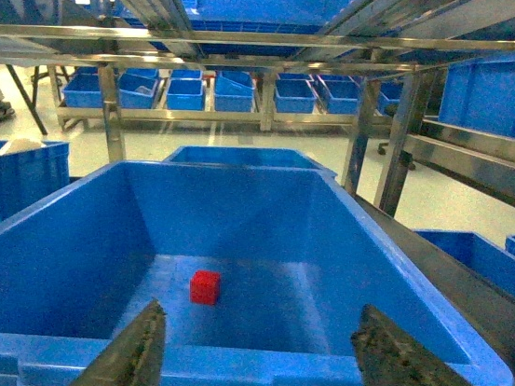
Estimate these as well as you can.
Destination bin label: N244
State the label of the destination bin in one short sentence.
The destination bin label is N244.

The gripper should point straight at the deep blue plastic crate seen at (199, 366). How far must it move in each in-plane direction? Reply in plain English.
To aim the arm at the deep blue plastic crate seen at (199, 366), jog it 2.2 cm to the left and 7.3 cm down.

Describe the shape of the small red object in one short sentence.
The small red object is roughly a rectangular block.

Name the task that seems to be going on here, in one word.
Picking

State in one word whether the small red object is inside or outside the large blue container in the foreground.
Inside

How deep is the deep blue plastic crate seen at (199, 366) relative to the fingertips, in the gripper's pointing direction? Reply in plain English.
The approach depth from the fingertips to the deep blue plastic crate seen at (199, 366) is about 4.3 cm.

